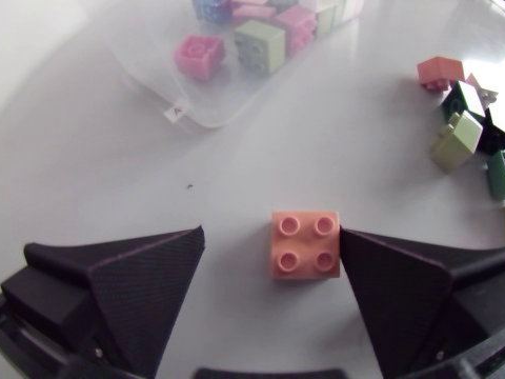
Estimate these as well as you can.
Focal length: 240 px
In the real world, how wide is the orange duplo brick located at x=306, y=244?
approx. 0.031 m

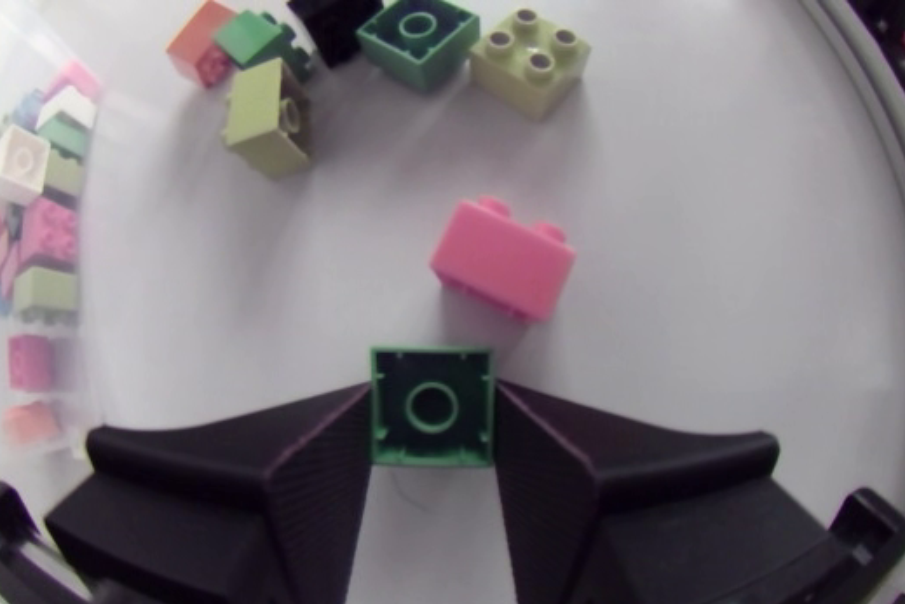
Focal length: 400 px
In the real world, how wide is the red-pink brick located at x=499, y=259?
approx. 0.020 m

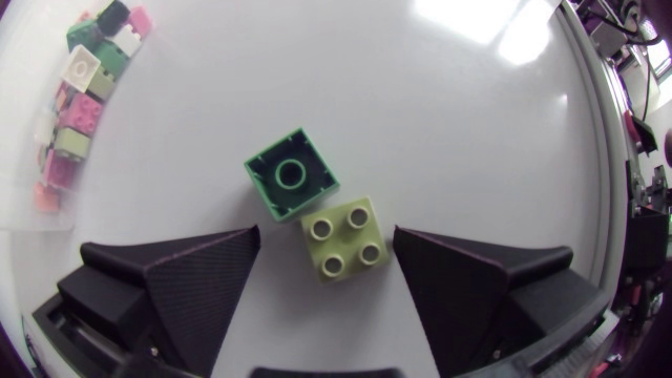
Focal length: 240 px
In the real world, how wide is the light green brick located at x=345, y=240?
approx. 0.031 m

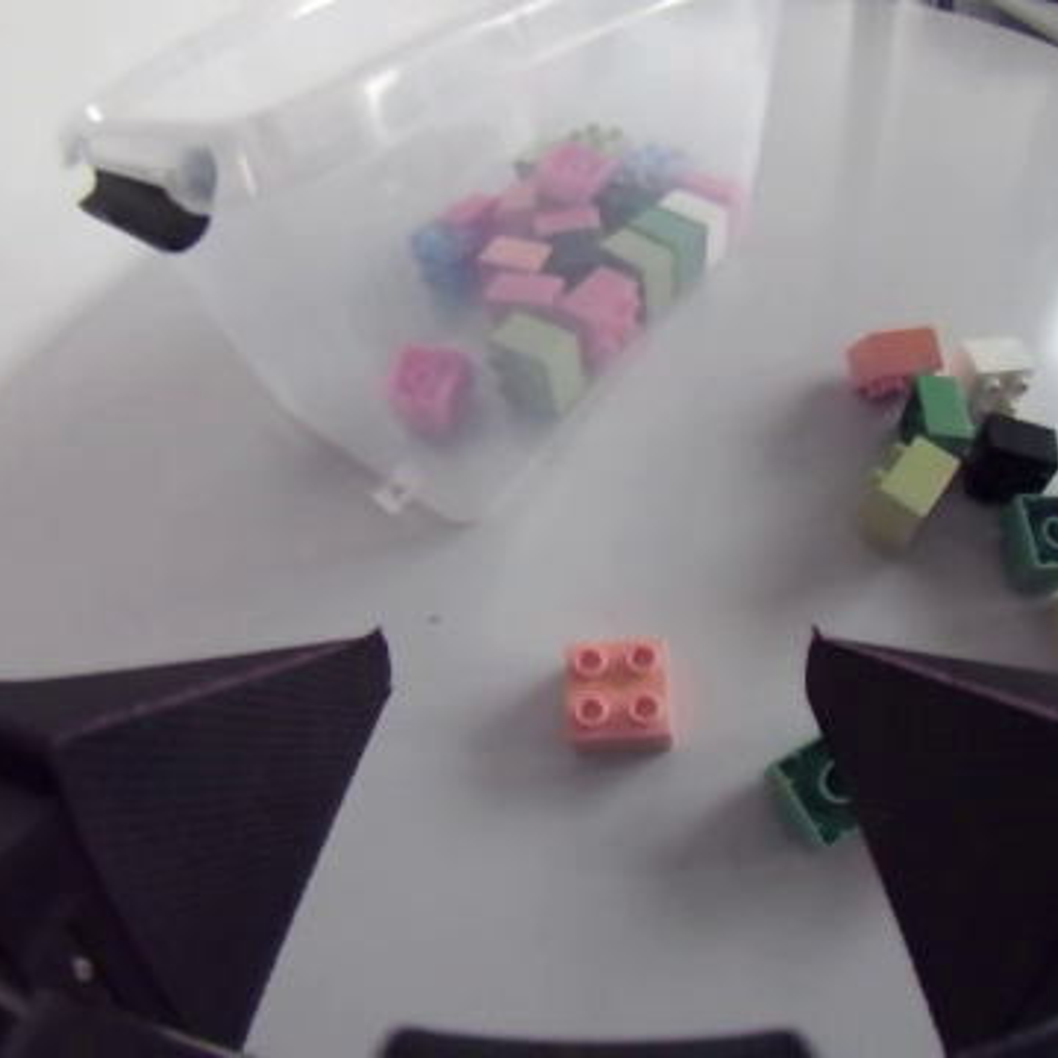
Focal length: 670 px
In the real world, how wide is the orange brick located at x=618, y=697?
approx. 0.032 m

